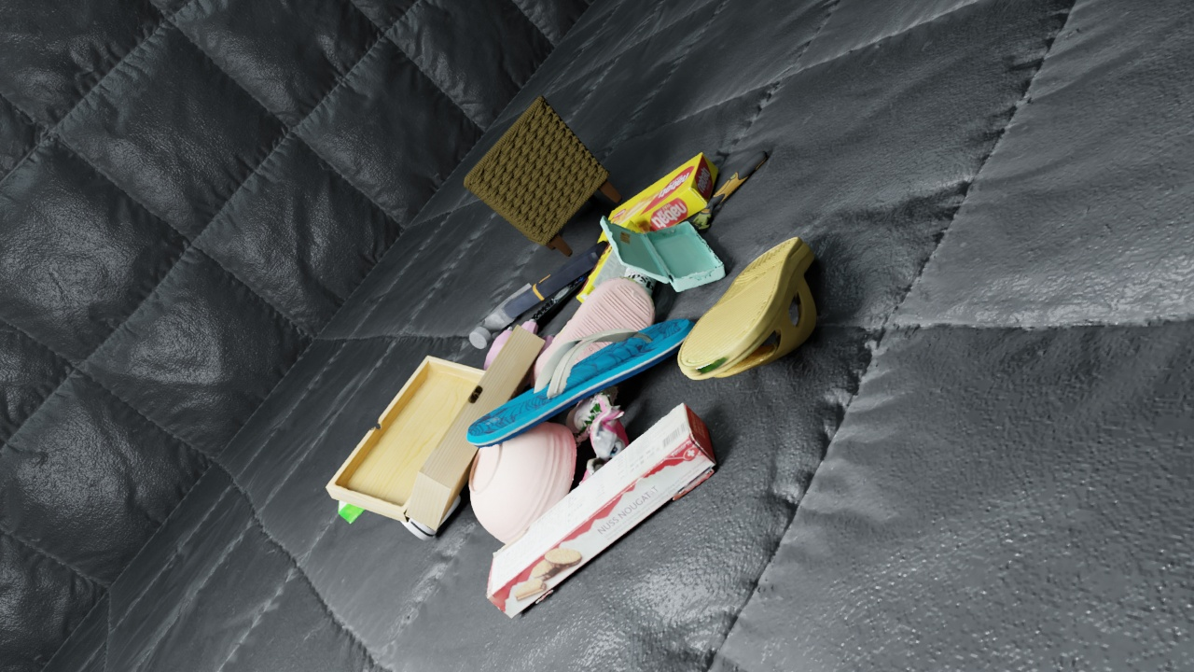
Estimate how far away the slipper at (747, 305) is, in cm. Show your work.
Opposite edges: (687, 377), (812, 252)
Actual span across the line of sight ≈ 17.4 cm
Span in the image = √((812 - 687)² + (377 - 252)²) = 177 px
Focal length ≈ 860 px
Depth = focal length × actual span / span in the image = 860 × 17.4 / 177 = 84.5 cm
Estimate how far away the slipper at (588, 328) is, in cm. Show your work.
Opposite edges: (533, 377), (649, 290)
Actual span across the line of sight ≈ 18.6 cm
Span in the image = √((649 - 533)² + (377 - 290)²) = 145 px
Depth = focal length × actual span / span in the image = 860 × 18.6 / 145 = 110.3 cm
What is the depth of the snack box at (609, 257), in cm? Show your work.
Opposite edges: (644, 219), (580, 303)
Actual span across the line of sight ≈ 15.0 cm
Span in the image = √((644 - 580)² + (303 - 219)²) = 106 px
Depth = focal length × actual span / span in the image = 860 × 15.0 / 106 = 121.7 cm
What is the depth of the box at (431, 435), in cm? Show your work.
Opposite edges: (524, 331), (388, 518)
Actual span across the line of sight ≈ 29.9 cm
Span in the image = √((524 - 388)² + (518 - 331)²) = 231 px
Depth = focal length × actual span / span in the image = 860 × 29.9 / 231 = 111.3 cm
